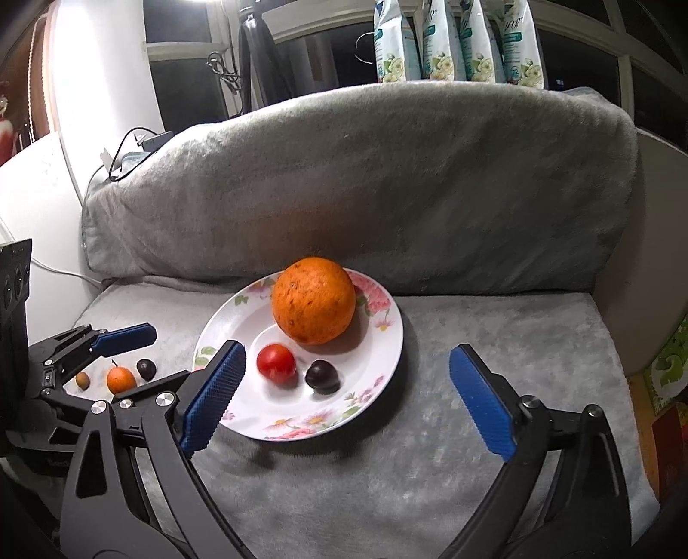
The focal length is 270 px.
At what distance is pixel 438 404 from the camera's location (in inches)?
6.39

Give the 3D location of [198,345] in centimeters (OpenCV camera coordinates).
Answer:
(-13.3, 6.7, 20.8)

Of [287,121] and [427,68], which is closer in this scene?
[287,121]

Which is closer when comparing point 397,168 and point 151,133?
point 397,168

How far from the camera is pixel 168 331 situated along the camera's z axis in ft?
0.90

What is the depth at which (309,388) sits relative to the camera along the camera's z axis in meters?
0.19

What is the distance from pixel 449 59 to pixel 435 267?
10.77 inches

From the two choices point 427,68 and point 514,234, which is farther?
point 427,68

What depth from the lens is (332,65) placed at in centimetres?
83.5

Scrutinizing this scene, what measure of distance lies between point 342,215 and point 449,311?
12.9 centimetres

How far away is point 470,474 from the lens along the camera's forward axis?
11.4cm

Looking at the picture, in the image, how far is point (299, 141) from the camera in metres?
0.19

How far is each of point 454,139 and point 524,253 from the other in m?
0.12

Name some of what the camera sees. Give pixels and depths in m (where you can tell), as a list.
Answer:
- white floral plate [241, 318]: 0.245 m
- dark plum [323, 375]: 0.179 m
- red tomato [276, 363]: 0.186 m
- small tan fruit [81, 380]
- small orange fruit [121, 380]
- sill [584, 27]

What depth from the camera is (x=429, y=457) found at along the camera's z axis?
13.2 centimetres

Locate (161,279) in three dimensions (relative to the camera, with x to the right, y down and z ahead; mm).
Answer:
(-304, 13, 363)

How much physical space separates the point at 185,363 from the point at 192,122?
2.919ft

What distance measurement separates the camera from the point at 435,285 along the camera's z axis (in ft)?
0.79
